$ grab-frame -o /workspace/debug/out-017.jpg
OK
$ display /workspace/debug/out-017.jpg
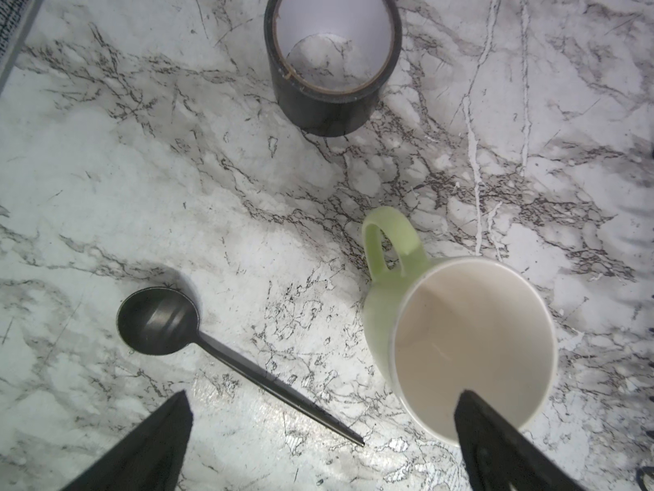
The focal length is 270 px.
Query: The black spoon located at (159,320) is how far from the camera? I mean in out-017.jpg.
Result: As far as I can tell, the black spoon located at (159,320) is 0.190 m from the camera.
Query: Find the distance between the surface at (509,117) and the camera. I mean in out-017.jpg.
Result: The distance from the camera to the surface at (509,117) is 0.249 m.
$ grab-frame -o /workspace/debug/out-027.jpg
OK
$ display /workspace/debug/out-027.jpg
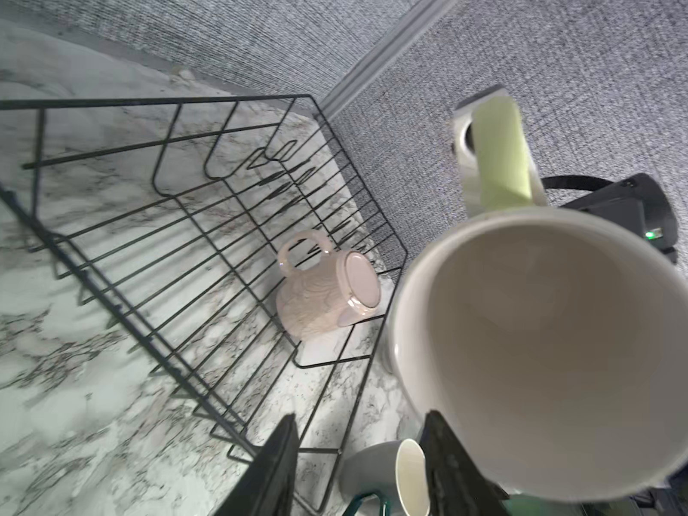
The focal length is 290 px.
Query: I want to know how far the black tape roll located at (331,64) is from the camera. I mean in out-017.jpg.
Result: The image puts the black tape roll located at (331,64) at a depth of 0.236 m.
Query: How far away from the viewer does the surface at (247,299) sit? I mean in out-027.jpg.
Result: The surface at (247,299) appears at a camera distance of 0.394 m.
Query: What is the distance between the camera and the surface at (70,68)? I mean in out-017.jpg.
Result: The depth of the surface at (70,68) is 0.218 m.
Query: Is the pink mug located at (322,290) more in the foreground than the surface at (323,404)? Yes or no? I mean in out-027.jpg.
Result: yes
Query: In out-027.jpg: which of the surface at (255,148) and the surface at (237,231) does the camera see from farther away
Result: Of the surface at (255,148) and the surface at (237,231), the more distant from the viewpoint is the surface at (255,148).
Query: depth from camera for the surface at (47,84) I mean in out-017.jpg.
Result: The surface at (47,84) has a depth from the camera of 0.215 m.
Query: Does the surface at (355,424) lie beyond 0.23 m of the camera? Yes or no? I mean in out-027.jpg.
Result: yes
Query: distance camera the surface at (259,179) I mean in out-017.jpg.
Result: The surface at (259,179) lies at roughly 0.226 m from the camera.
